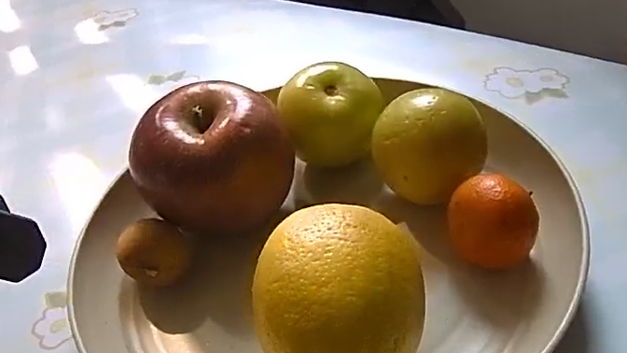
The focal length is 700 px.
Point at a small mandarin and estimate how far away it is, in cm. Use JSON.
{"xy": [494, 220], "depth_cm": 24.4}
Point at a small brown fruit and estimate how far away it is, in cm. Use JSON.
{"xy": [155, 250], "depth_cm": 26.6}
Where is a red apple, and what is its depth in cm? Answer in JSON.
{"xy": [209, 156], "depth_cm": 25.6}
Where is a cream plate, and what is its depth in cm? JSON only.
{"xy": [517, 352], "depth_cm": 22.7}
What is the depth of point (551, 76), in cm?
36.1
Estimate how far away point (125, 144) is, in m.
0.365
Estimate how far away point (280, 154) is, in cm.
26.9
